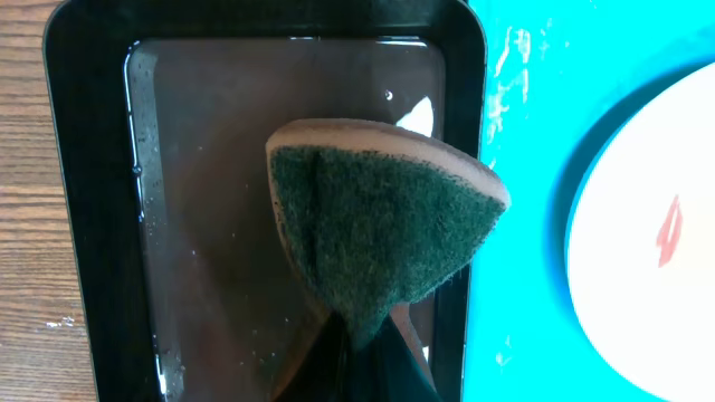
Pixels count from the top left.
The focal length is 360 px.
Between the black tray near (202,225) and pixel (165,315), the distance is 64mm.
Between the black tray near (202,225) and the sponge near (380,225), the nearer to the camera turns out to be the sponge.
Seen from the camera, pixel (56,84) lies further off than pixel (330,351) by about 87mm.
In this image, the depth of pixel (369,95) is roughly 190mm.
